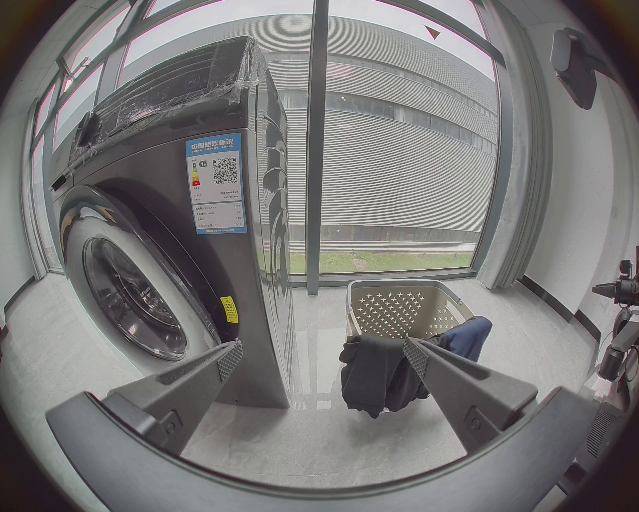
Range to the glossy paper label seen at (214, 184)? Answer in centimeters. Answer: 16.2
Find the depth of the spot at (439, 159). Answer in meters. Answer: 0.883
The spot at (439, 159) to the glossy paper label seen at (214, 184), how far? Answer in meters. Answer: 1.266
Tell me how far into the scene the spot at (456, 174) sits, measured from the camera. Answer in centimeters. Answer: 93.1
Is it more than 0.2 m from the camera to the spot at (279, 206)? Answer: Yes
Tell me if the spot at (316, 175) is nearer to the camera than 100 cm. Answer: Yes
